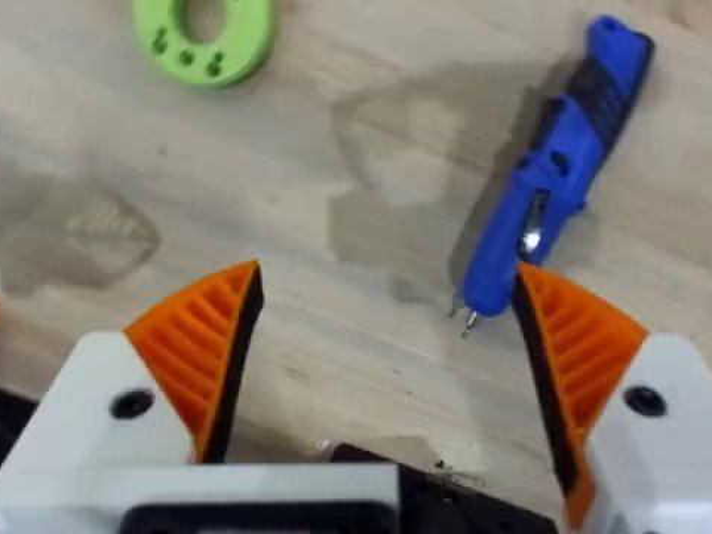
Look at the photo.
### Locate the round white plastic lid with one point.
no round white plastic lid in this image

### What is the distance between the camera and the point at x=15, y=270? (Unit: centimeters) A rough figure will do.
roughly 44 centimeters

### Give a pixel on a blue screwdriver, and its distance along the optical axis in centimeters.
x=555, y=165, 33 centimeters

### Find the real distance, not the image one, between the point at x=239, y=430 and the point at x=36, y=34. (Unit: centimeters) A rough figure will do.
roughly 33 centimeters

